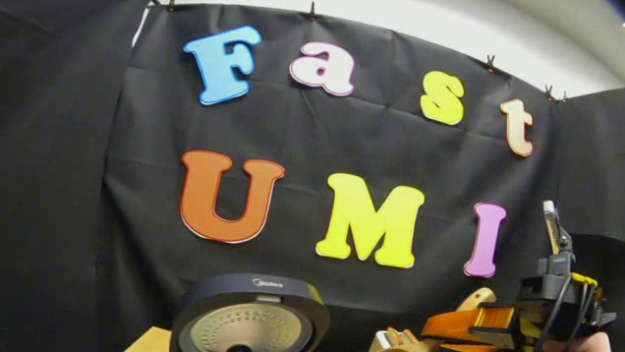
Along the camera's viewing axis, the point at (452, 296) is 96 centimetres out.
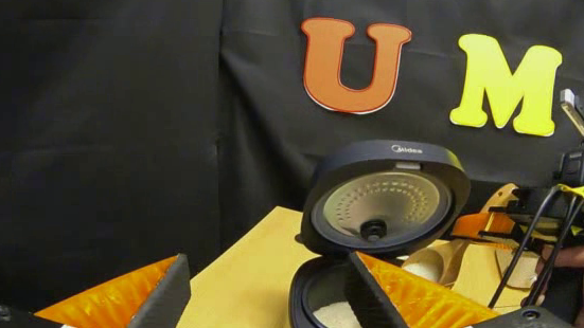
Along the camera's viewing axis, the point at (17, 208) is 58 centimetres out.
